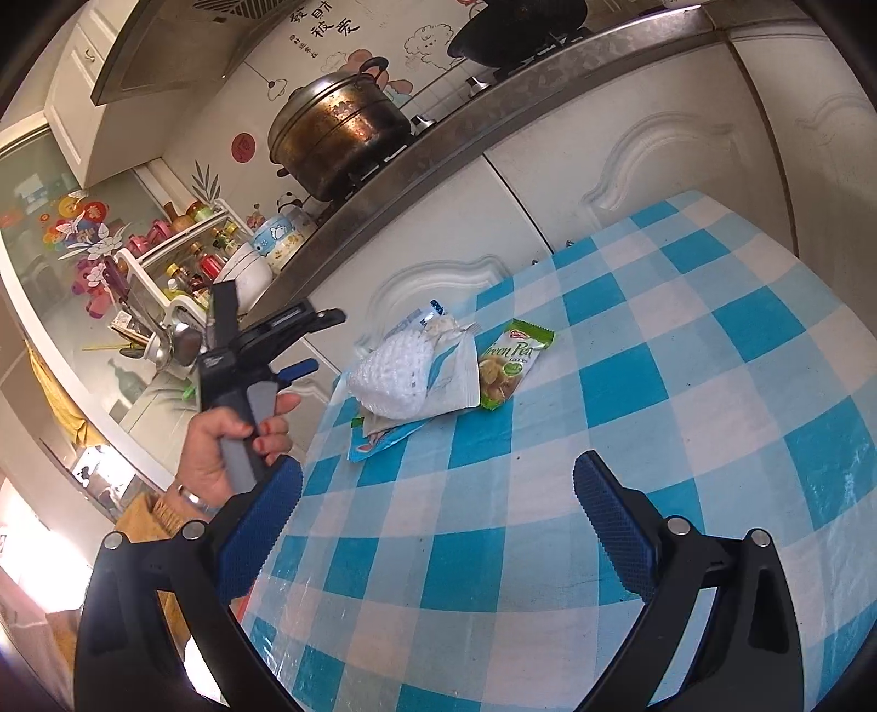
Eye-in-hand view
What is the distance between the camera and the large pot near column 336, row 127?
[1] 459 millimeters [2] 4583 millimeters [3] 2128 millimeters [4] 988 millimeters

[1] 459 millimeters

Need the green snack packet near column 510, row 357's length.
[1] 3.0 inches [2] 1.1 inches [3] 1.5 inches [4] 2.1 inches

[1] 3.0 inches

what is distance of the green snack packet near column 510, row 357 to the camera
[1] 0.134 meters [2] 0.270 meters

[2] 0.270 meters

